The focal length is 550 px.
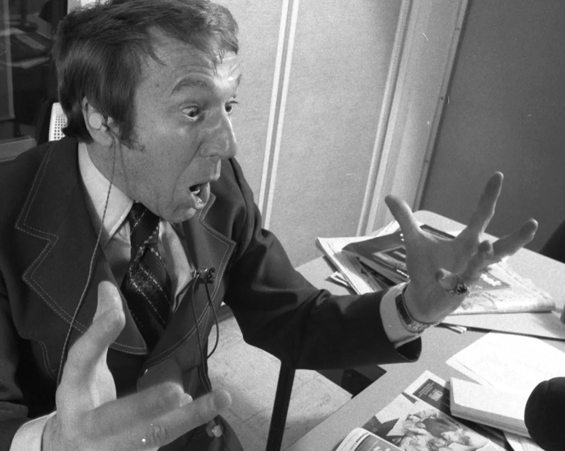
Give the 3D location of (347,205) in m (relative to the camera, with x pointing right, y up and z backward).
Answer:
(0.34, 0.11, -2.86)

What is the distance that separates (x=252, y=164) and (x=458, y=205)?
146cm

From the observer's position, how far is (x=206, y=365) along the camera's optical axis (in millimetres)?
1073

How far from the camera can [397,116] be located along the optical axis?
2.79 m

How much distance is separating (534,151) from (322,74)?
1312mm

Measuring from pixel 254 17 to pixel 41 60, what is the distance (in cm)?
80

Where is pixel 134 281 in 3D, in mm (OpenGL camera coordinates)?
(-241, -91, -904)

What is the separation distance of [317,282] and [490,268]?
489 mm

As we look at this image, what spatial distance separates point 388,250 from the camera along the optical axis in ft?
4.62

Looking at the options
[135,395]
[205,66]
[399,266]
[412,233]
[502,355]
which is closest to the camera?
[135,395]

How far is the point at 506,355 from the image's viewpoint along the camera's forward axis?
1.14 m

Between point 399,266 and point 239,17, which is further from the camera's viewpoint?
point 239,17

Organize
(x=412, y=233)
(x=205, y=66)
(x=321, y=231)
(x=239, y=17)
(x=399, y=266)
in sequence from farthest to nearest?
(x=321, y=231)
(x=239, y=17)
(x=399, y=266)
(x=412, y=233)
(x=205, y=66)

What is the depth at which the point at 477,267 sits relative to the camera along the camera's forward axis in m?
0.88

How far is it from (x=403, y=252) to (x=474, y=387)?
47cm

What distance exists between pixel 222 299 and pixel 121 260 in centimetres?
27

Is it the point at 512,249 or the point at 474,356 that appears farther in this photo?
the point at 474,356

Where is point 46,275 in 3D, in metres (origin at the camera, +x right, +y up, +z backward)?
(-0.35, -0.07, -0.83)

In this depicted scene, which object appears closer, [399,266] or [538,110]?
[399,266]

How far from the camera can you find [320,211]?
269 cm

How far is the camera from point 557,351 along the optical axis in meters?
1.17

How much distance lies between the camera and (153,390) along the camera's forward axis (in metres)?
0.57

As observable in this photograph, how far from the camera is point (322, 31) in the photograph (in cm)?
220
